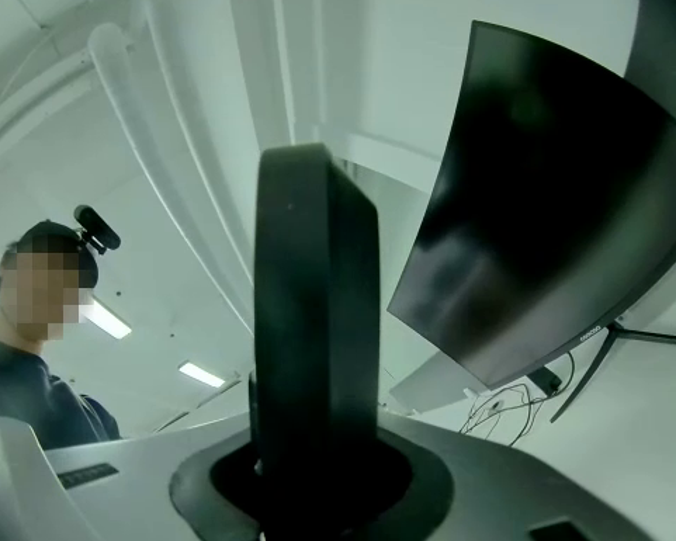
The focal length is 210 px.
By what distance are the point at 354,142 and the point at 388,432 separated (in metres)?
0.825

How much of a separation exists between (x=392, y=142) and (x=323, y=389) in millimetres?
750

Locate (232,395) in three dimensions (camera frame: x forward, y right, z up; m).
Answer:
(2.663, -1.611, -1.910)

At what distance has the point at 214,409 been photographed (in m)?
2.477

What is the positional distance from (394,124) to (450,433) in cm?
75.7

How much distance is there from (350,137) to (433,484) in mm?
857

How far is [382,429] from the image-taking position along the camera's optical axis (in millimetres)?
68

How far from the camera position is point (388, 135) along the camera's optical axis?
0.631 meters

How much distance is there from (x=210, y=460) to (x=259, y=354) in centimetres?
4.1

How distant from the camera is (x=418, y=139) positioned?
0.577m

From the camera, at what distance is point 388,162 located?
2.204ft

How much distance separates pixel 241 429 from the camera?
0.201 ft

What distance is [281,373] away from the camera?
0.052 metres

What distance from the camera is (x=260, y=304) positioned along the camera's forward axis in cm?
5.5

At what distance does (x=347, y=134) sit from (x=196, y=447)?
0.866 meters

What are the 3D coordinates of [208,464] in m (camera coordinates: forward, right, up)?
(0.041, -0.039, -0.059)

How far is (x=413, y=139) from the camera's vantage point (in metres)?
0.586

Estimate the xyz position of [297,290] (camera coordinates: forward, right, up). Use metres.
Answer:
(0.057, -0.011, -0.005)
